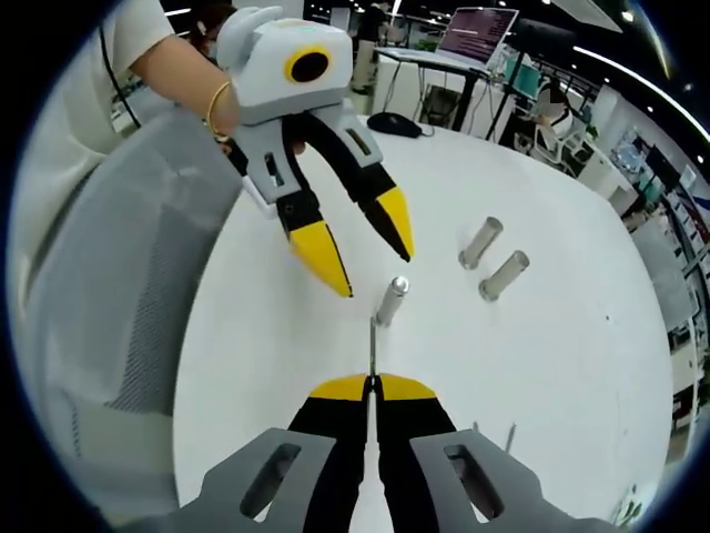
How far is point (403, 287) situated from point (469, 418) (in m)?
0.13

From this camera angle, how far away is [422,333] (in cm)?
20.0

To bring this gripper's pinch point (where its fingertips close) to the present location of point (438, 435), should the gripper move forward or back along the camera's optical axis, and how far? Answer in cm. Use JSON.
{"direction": "back", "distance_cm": 7.2}

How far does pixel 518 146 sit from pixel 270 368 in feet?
8.69

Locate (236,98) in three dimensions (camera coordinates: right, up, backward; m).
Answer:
(-0.075, 0.100, -0.093)

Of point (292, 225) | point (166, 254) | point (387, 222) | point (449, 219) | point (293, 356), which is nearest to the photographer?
point (292, 225)

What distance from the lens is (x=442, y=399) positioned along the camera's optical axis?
169 millimetres

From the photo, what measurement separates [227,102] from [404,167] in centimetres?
27.8

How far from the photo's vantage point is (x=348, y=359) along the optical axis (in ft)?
0.60

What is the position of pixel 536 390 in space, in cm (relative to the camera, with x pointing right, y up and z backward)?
(17.7, -12.4, -17.3)

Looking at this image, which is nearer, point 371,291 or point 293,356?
point 293,356

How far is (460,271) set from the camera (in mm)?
242

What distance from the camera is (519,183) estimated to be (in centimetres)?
38.1

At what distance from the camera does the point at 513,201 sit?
0.34 m

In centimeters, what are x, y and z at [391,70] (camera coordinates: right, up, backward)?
(20.3, 163.8, -139.7)

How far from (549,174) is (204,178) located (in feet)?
2.49

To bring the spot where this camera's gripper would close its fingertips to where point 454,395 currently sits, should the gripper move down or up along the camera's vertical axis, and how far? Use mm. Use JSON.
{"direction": "down", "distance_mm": 45}

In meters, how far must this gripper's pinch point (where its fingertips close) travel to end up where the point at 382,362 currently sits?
0.06

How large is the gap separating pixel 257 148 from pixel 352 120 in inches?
2.74

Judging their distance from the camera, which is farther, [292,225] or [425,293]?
[425,293]

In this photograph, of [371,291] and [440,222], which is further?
[440,222]

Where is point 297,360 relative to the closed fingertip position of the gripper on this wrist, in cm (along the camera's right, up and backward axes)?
(-5.9, -1.1, -5.0)

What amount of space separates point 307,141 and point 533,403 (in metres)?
0.32

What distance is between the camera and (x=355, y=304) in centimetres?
20.8

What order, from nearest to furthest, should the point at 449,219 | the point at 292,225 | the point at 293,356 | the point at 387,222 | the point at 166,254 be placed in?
1. the point at 292,225
2. the point at 387,222
3. the point at 293,356
4. the point at 166,254
5. the point at 449,219

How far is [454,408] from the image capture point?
0.541ft

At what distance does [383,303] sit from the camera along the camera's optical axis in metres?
0.17
